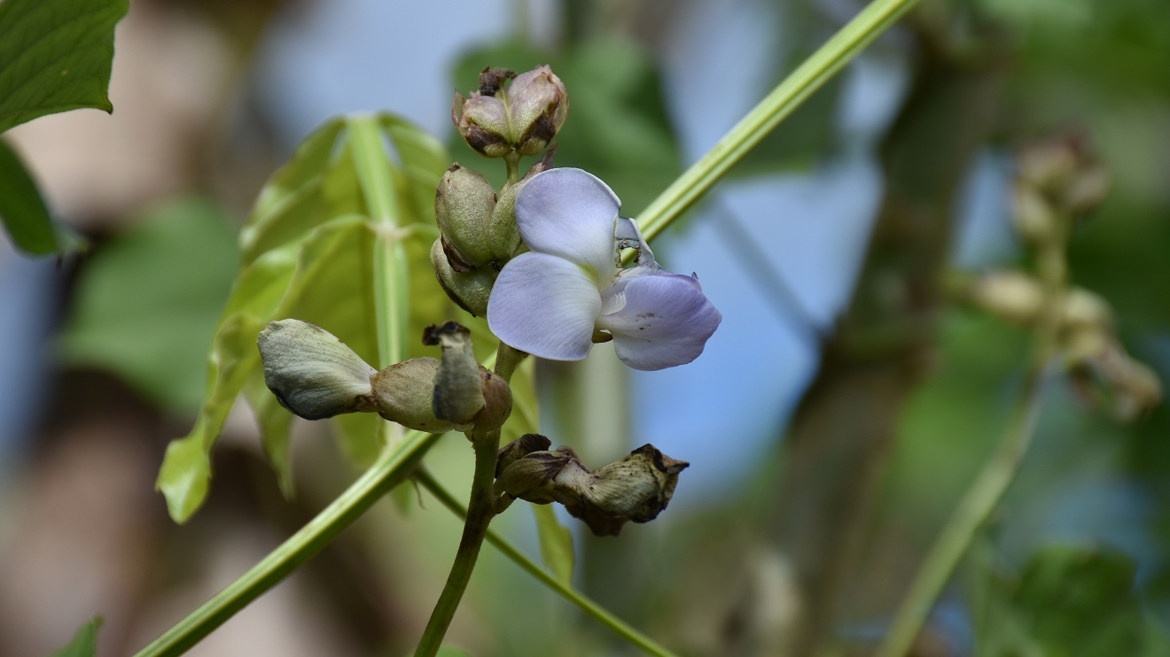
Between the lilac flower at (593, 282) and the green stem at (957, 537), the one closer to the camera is the lilac flower.
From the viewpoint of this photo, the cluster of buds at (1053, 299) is 24 centimetres away.
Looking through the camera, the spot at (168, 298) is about 30 centimetres away.
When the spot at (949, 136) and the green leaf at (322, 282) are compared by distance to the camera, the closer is the green leaf at (322, 282).
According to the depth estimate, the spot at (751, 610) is 24 centimetres from the camera.
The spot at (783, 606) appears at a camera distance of 24 centimetres.
